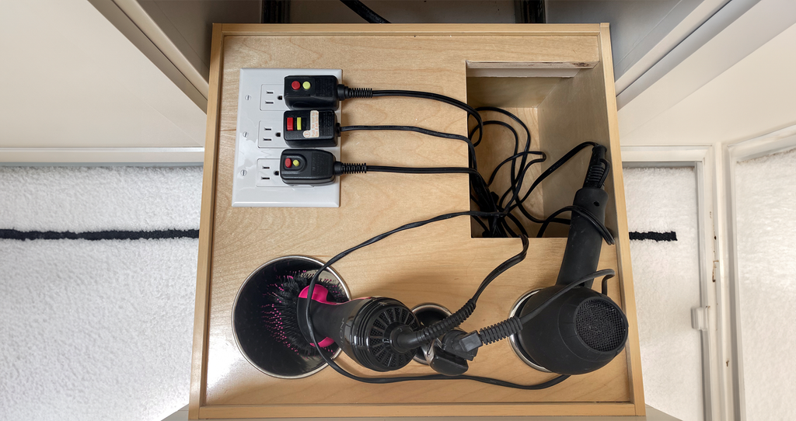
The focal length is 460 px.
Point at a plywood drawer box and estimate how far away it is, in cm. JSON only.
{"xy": [387, 203], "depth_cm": 52.9}
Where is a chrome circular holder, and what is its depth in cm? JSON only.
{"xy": [256, 322], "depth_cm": 51.1}
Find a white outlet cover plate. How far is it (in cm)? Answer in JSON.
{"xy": [252, 143], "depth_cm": 53.7}
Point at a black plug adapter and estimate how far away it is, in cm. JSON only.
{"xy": [311, 92], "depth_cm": 52.5}
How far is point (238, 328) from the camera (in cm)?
50.3
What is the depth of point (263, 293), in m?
0.515
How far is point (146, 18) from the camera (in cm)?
47.7
